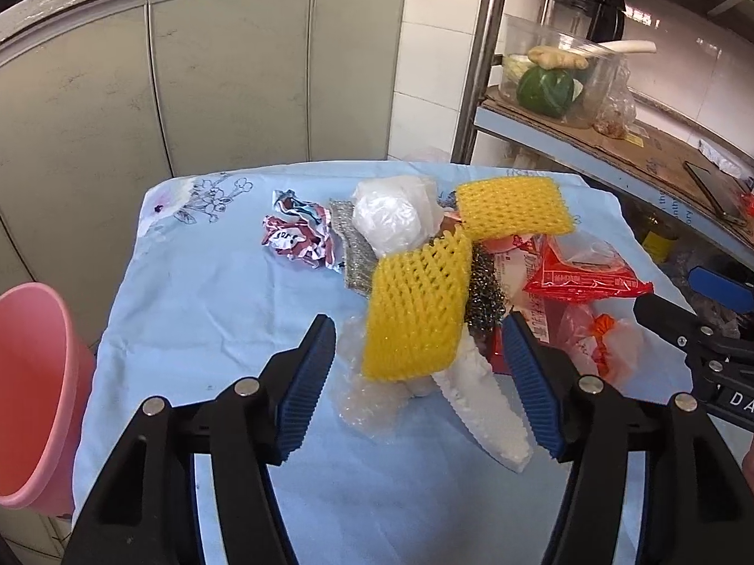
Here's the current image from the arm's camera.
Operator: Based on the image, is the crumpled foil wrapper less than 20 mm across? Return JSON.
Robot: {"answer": false}
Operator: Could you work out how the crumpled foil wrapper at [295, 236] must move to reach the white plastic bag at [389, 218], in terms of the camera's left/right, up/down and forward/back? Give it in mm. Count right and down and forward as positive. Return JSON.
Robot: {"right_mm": 70, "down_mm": -11, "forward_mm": -25}
